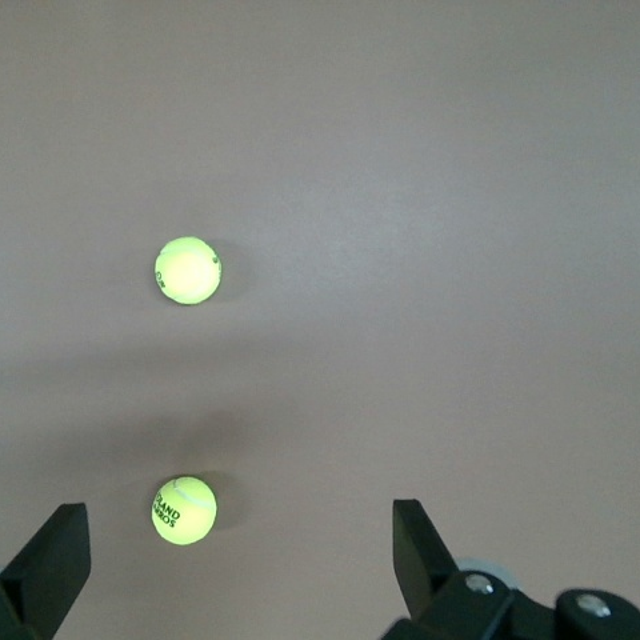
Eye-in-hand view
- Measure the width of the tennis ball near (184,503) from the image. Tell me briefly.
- Roughly 65 millimeters.
